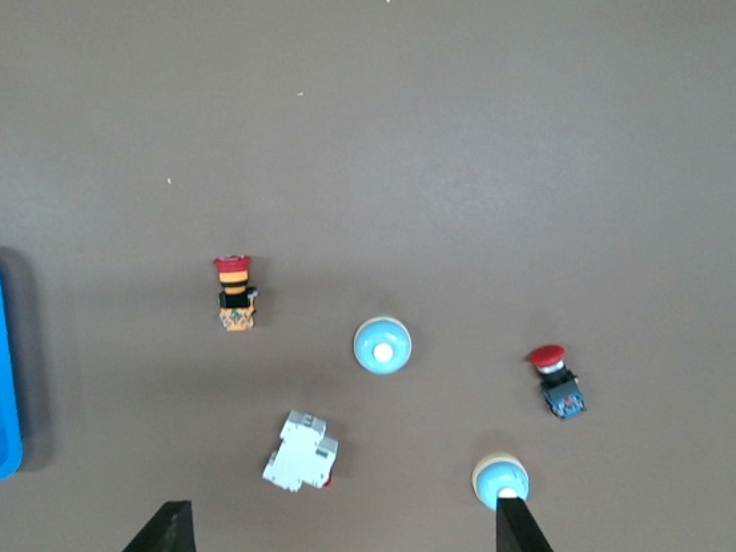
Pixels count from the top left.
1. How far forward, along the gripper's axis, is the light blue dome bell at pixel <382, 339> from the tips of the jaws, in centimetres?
about 38.9 centimetres
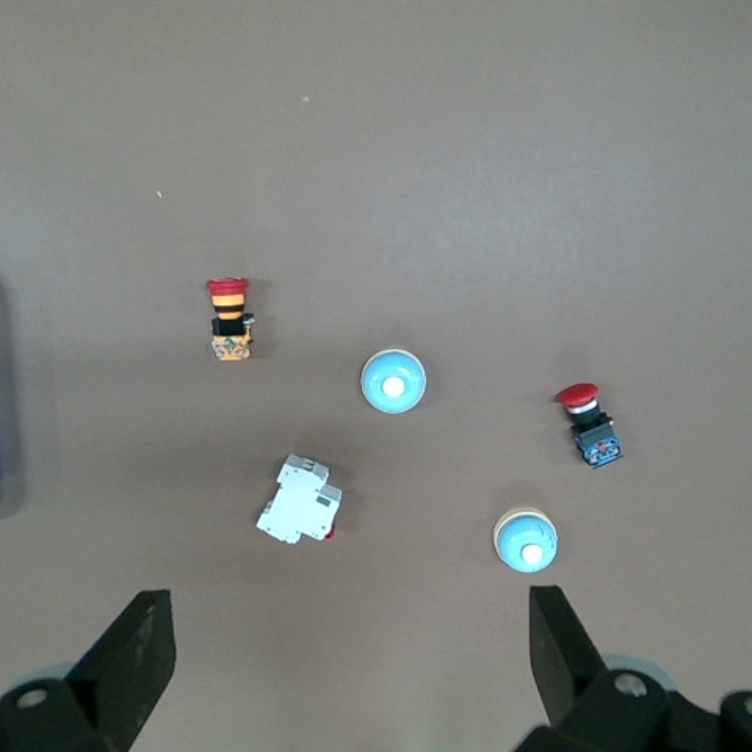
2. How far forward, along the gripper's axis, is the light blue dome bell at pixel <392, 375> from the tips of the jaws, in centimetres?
about 42.0 centimetres
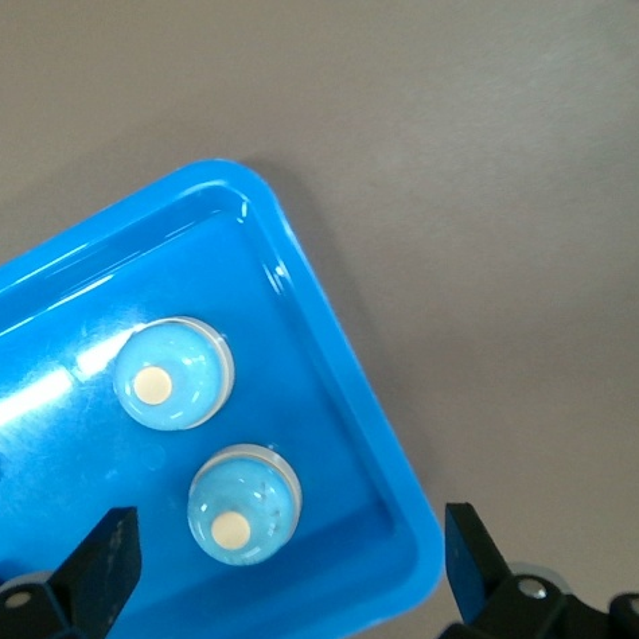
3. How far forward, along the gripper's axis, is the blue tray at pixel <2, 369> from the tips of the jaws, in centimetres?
about 15.3 centimetres
